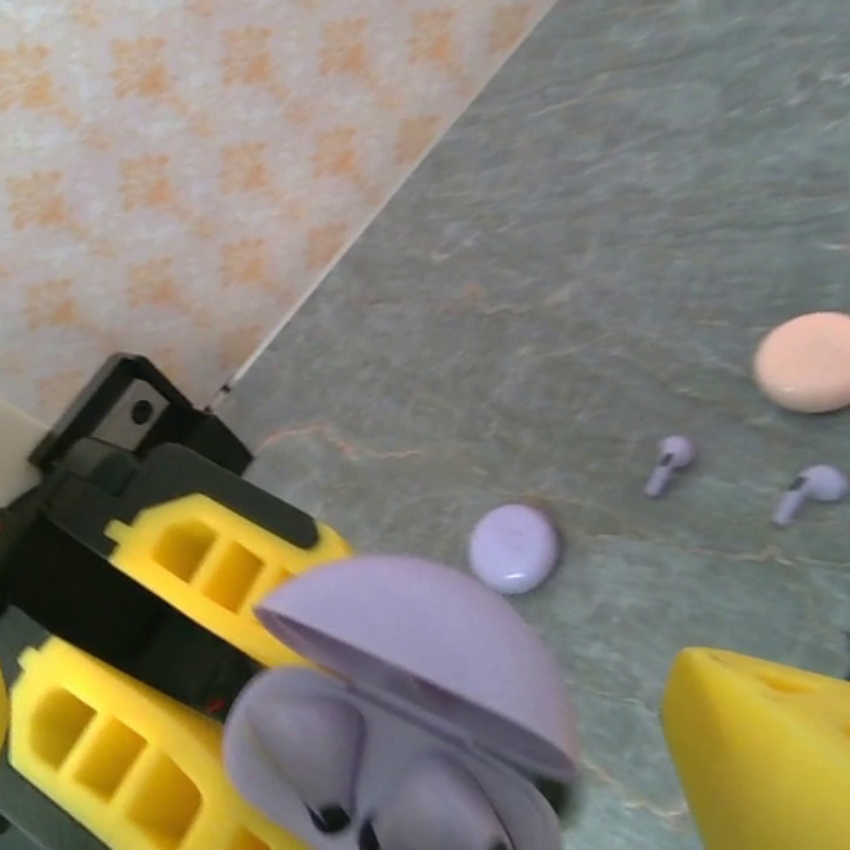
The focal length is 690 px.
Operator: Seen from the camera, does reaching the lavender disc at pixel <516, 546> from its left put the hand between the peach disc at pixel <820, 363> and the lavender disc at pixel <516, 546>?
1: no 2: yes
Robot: 1
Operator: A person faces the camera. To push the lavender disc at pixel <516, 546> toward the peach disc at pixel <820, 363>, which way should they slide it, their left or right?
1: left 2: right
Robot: 1
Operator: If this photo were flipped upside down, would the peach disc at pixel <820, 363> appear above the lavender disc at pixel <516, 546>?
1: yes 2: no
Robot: 2
